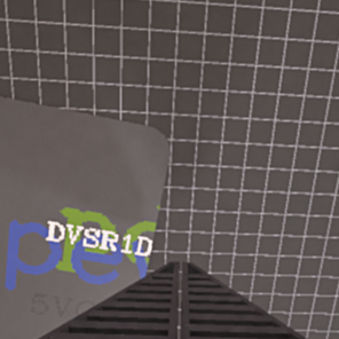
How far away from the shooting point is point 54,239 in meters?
0.12

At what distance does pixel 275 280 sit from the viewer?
12.5 centimetres

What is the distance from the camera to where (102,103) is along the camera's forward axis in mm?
104

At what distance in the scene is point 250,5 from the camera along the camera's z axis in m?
0.09

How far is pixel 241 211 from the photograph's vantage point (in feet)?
0.38

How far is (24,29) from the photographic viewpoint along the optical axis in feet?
0.32
